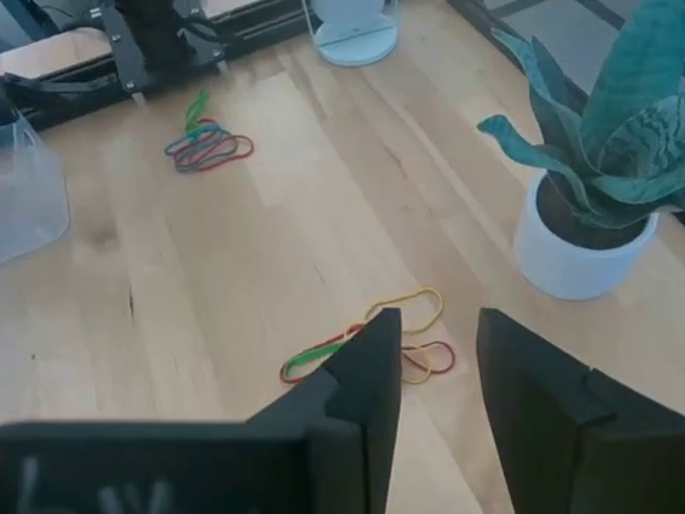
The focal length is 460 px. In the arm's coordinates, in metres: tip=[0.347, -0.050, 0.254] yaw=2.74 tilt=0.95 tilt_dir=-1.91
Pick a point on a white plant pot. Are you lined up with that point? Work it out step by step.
White plant pot: pixel (572, 271)
Spot straight below the gripper: (438, 483)
Gap right in the picture ≈ 0.112 m
Gap up in the picture ≈ 0.142 m
Picture right, in the arm's axes = (cos(yaw), sin(yaw)) = (cos(2.74), sin(2.74)) = (-0.920, 0.391)
Picture up, in the arm's axes = (-sin(yaw), cos(yaw)) = (-0.391, -0.920)
Move = gap right · picture right + gap up · picture up = 0.112 · (-0.920, 0.391) + 0.142 · (-0.391, -0.920) = (-0.159, -0.087) m
Target = tip + move = (0.347, -0.050) + (-0.159, -0.087) = (0.188, -0.137) m
Distance to move = √((-0.159)² + (-0.087)²) = 0.181 m
Lined up (within 0.02 m)? 0.181 ≥ 0.02, so no
